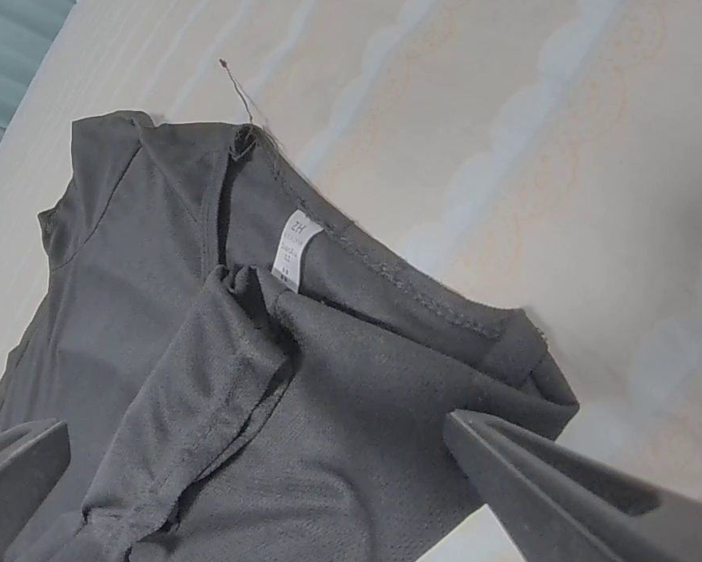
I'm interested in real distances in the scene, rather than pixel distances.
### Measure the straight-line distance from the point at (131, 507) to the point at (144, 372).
approx. 0.07 m

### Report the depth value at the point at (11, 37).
approx. 0.99 m

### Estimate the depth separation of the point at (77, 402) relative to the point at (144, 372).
approx. 0.04 m

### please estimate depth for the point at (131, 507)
approx. 0.16 m

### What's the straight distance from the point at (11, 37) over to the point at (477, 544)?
approx. 1.79 m

